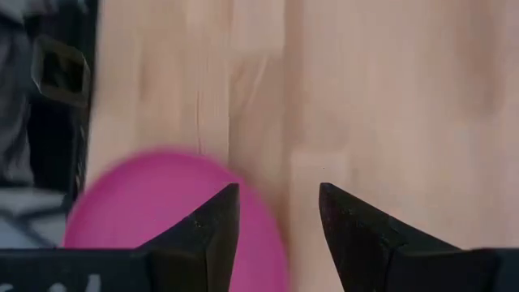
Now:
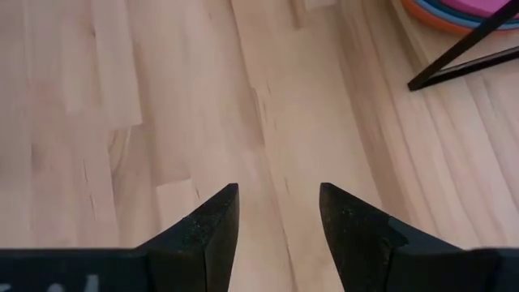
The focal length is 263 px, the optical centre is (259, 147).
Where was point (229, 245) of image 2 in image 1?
on the gripper
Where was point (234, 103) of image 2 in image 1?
[447, 37]
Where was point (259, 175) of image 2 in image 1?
[472, 170]
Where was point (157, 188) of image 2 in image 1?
[292, 155]
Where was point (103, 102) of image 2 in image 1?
[234, 16]
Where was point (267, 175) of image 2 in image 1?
[489, 174]
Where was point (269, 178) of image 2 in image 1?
[493, 181]
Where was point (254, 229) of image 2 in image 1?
hidden
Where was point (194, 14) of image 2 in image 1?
out of view
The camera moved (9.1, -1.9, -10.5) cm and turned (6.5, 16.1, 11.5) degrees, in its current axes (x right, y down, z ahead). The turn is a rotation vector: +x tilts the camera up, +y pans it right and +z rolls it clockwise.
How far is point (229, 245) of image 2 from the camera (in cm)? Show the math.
In image 1: it moves with the camera, so can't triangulate
Depth by eye ≈ 8.7 cm
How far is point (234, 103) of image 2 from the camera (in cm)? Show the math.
In image 1: (447, 37)
Lens distortion: small
With the camera's turn undone = (447, 37) rotated by (-6.5, -16.1, -11.5) degrees = (330, 59)
Shift in x = 330 − 234 = 96 px
Pixels from centre = 330 − 259 = 71 px
Depth = (focal length × move right − pixels from centre × move ahead) ÷ shift = (263 × 9.1 − 71 × (-10.5)) ÷ 96 = (2393.3 − (-745.5)) ÷ 96 = 3138.8 ÷ 96 = 32.7 cm
